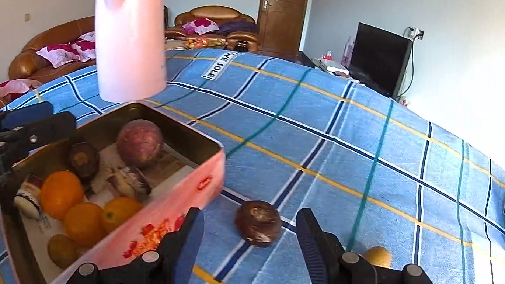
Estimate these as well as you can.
### To switch this shot from landscape to portrait, suppose you rotate it a quarter turn to the left, counterclockwise. Would the yellow fruit at pixel (119,209) then sit below or above the dark brown round fruit at pixel (257,217)?
below

### Suppose the image were accidentally flipped top-to-bottom. On which side of centre would the pink container at pixel (130,4) then be, right or left?
left

